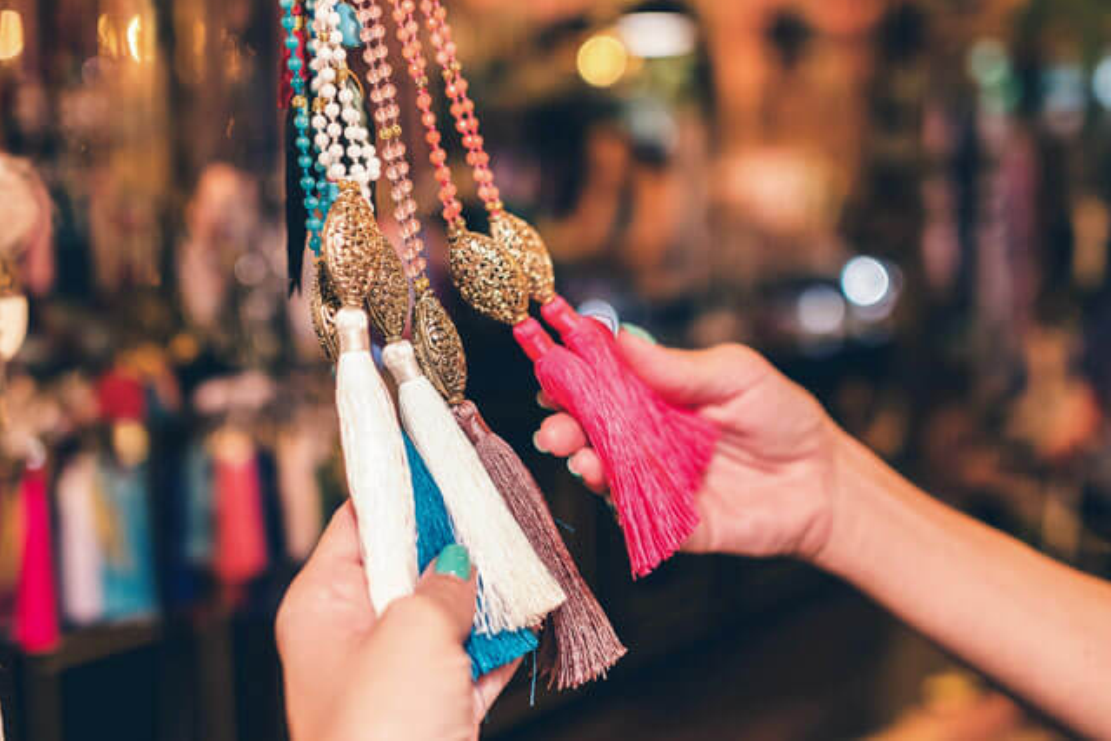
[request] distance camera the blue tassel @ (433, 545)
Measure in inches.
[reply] 15.0 inches
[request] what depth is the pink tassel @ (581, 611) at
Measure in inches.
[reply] 15.7 inches
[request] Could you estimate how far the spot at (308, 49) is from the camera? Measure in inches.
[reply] 14.8 inches
